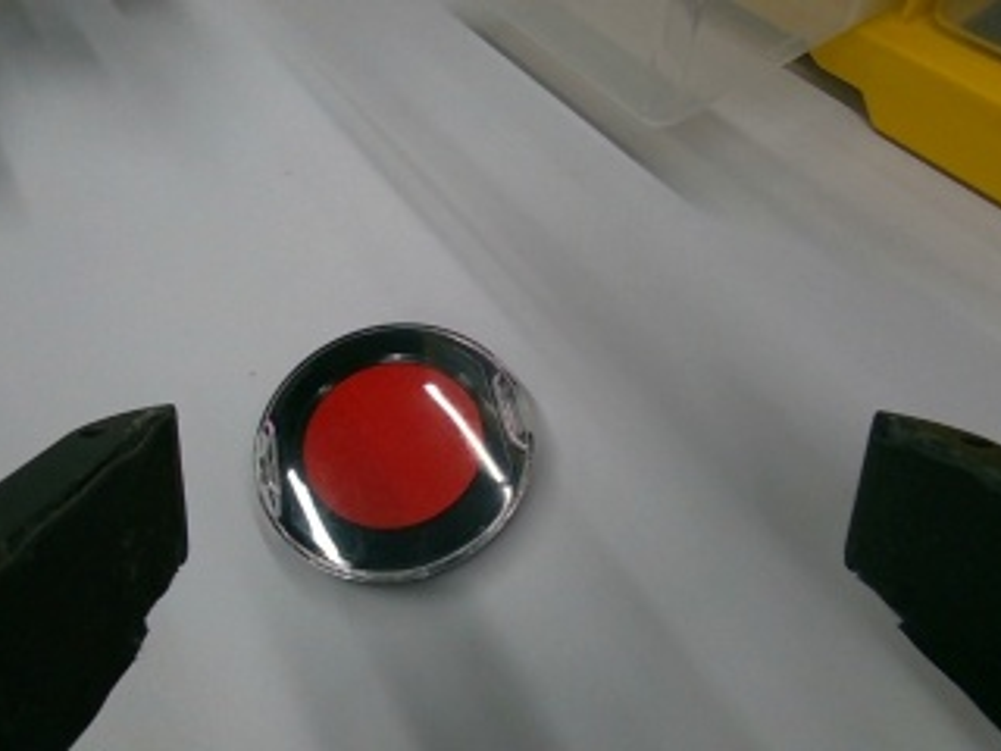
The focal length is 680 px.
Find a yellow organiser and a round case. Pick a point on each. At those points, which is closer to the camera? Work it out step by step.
Yellow organiser: pixel (990, 95), depth ≈ 16.8 cm
Round case: pixel (392, 455), depth ≈ 14.8 cm
Depths: 14.8 < 16.8
Closer: round case
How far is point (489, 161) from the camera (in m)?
0.204
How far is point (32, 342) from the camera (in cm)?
18.3
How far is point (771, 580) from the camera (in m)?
0.136
